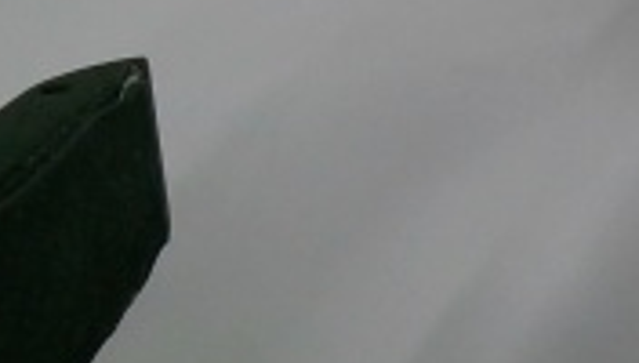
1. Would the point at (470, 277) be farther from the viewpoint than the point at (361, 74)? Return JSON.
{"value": false}
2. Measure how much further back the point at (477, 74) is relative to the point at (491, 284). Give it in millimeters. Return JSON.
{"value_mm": 26}
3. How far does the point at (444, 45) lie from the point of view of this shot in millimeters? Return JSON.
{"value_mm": 187}
